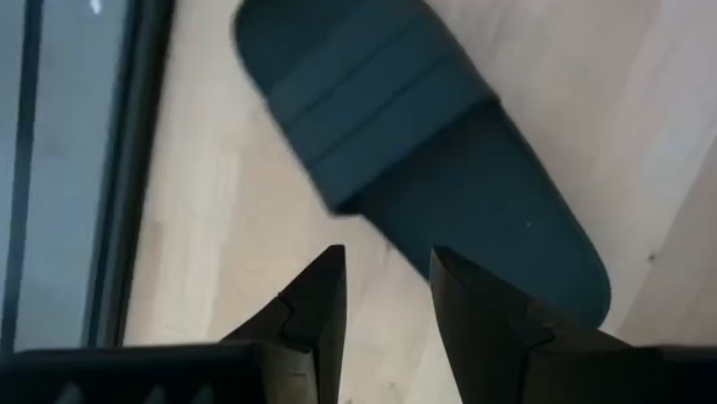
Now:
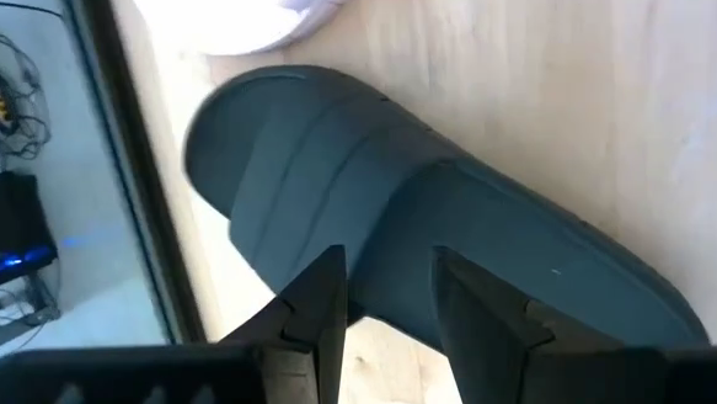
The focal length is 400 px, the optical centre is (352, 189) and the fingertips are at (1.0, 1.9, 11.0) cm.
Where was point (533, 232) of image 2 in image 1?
[525, 188]
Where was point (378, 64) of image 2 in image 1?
[453, 14]
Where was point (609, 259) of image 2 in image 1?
[569, 222]
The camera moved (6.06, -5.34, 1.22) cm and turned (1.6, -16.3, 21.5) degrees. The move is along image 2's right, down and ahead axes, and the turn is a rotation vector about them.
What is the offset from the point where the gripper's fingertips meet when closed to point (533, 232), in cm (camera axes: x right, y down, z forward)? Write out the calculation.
In image 1: (525, 188)
Lens distortion: small
Without the rotation = (525, 188) rotated by (-1.6, 16.3, -21.5) degrees = (667, 101)
Shift in x = 667 − 533 = 134 px
Pixels from centre = 667 − 352 = 315 px
Depth = (focal length × move right − pixels from centre × move ahead) / shift = (400 × 6.06 − 315 × 1.22) / 134 = (2424 − 384.3) / 134 = 2039.7 / 134 = 15.2 cm
Right of the camera = (x − centre x) × depth / focal length = (533 − 352) × 15.2 / 400 = 6.9 cm
Down from the camera = (y − centre y) × depth / focal length = (232 − 189) × 15.2 / 400 = 1.6 cm
From the fingertips = (right, down, depth) − fingertips = (6.9, 1.6, 15.2) − (1.0, 1.9, 11.0) = (5.9, -0.3, 4.2) cm
Between the fingers? no
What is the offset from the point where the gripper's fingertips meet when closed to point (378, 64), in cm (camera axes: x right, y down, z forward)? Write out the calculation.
In image 1: (453, 14)
Lens distortion: small
Without the rotation = (453, 14) rotated by (-1.6, 16.3, -21.5) degrees = (502, -38)
Shift in x = 502 − 378 = 124 px
Pixels from centre = 502 − 352 = 150 px
Depth = (focal length × move right − pixels from centre × move ahead) / shift = (400 × 6.06 − 150 × 1.22) / 124 = (2424 − 183) / 124 = 2241 / 124 = 18.1 cm
Right of the camera = (x − centre x) × depth / focal length = (378 − 352) × 18.1 / 400 = 1.2 cm
Down from the camera = (y − centre y) × depth / focal length = (64 − 189) × 18.1 / 400 = -5.7 cm
From the fingertips = (right, down, depth) − fingertips = (1.2, -5.7, 18.1) − (1.0, 1.9, 11.0) = (0.2, -7.6, 7.1) cm
Between the fingers? no
